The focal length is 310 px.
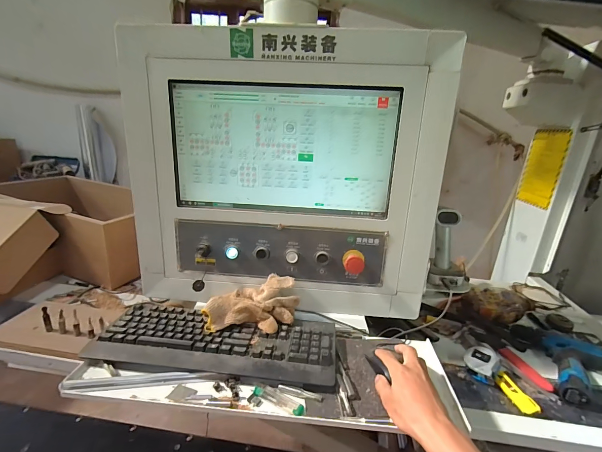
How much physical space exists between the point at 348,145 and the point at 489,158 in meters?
2.219

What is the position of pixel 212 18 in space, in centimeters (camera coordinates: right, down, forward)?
(-61.8, -144.1, 213.0)

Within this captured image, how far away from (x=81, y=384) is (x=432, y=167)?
0.714 m

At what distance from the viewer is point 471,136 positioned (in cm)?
231.9

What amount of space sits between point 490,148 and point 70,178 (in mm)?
2608

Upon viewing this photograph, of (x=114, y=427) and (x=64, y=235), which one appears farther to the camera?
(x=64, y=235)

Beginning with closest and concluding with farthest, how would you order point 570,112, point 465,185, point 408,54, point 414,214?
point 408,54, point 414,214, point 570,112, point 465,185

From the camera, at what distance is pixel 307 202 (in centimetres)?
63.6

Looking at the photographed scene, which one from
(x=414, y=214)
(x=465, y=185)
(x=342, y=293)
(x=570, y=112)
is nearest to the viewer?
(x=414, y=214)

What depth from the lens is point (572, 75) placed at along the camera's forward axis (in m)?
1.070

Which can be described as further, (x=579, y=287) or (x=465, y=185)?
(x=465, y=185)

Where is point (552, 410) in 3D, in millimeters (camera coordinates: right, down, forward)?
(509, 373, 622)

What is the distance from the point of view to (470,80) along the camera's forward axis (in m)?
2.060

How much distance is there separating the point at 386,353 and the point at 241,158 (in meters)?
0.453

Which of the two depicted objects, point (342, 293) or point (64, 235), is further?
point (64, 235)

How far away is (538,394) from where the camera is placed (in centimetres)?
65.0

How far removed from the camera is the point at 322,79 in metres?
0.562

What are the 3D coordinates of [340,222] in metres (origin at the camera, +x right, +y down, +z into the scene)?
(0.082, -0.007, 0.639)

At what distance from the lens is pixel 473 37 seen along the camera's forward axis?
988 millimetres

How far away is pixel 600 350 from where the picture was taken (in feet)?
2.341

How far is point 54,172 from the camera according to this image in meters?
2.162

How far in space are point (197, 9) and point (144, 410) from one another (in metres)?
2.572

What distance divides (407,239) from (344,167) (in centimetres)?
19.4
